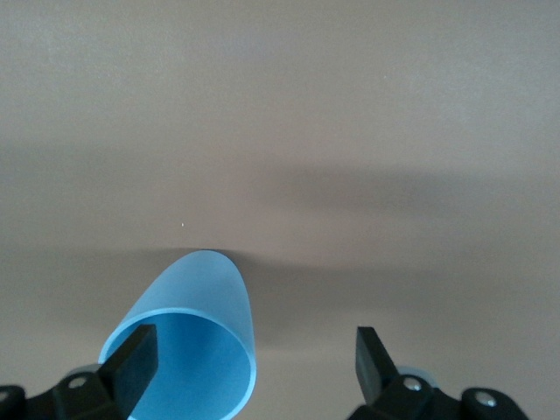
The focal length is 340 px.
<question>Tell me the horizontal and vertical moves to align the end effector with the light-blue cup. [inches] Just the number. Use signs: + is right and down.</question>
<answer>-1.3, -0.4</answer>
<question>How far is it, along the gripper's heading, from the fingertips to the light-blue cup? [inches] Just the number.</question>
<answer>0.4</answer>
